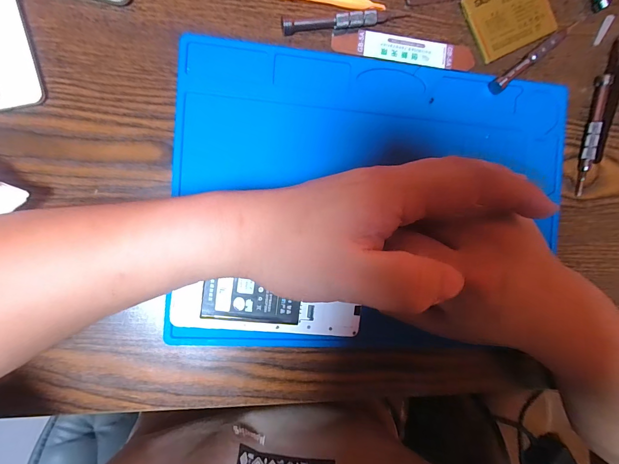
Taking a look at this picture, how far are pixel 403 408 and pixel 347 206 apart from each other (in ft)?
1.52

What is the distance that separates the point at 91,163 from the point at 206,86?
3.93 inches

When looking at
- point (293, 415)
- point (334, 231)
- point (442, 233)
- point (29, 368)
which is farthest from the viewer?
point (293, 415)

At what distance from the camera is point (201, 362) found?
0.813ft

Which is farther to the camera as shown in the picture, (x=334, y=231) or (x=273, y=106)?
(x=273, y=106)

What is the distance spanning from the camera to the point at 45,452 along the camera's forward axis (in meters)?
0.42

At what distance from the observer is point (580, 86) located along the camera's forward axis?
0.967 ft

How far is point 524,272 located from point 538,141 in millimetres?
172

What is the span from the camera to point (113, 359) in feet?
0.79

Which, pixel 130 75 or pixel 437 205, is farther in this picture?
pixel 130 75

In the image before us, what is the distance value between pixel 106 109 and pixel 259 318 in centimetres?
18.9

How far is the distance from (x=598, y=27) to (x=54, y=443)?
0.76m

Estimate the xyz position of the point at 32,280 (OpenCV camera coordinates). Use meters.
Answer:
(-0.132, 0.023, 0.155)

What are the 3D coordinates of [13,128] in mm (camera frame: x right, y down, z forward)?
(-206, -72, 227)

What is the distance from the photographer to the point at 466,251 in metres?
0.17

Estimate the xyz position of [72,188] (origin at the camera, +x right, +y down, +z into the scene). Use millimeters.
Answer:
(-170, -31, 233)

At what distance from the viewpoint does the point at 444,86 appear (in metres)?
0.27

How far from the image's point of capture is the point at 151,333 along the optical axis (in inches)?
9.57

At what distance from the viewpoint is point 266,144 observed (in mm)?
251

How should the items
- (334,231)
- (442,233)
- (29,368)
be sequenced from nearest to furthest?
(334,231) < (442,233) < (29,368)

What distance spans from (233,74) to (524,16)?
24.7 cm

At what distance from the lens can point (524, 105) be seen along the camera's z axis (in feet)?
0.91
